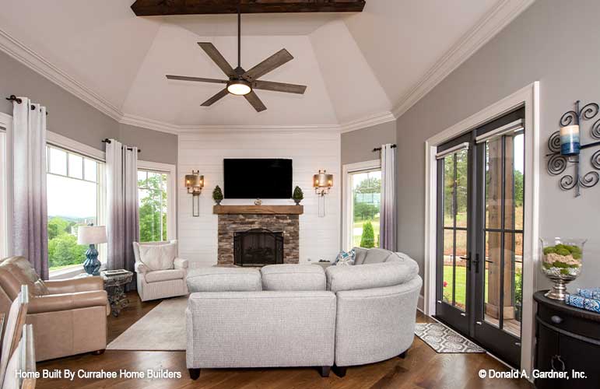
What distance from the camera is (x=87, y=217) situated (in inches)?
189

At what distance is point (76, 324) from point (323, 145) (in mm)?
5004

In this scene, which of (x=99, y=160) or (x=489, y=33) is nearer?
(x=489, y=33)

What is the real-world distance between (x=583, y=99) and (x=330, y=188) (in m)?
4.51

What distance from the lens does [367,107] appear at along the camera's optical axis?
5.48 meters

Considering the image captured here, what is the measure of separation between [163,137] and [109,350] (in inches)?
170

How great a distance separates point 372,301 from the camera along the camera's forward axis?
253cm

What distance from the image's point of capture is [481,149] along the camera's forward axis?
3.22 meters

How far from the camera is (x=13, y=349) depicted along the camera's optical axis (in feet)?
3.66

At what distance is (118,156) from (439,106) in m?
5.23

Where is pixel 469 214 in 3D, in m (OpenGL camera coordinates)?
(1.95, -0.23, -3.38)

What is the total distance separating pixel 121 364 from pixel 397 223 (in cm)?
425

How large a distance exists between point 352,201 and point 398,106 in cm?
210

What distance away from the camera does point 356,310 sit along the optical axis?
2508mm

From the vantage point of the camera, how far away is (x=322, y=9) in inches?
157

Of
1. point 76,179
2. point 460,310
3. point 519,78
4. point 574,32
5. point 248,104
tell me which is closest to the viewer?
point 574,32

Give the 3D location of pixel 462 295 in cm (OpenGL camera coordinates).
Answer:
(195, -121, -352)

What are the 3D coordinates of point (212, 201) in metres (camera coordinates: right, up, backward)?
(-1.92, -0.16, -6.47)

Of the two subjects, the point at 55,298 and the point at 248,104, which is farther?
the point at 248,104

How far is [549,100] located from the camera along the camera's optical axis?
229 centimetres

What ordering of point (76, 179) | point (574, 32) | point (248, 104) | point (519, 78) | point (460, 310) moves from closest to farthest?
point (574, 32) → point (519, 78) → point (460, 310) → point (76, 179) → point (248, 104)

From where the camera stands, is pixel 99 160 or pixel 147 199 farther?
pixel 147 199

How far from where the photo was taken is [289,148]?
6469 millimetres
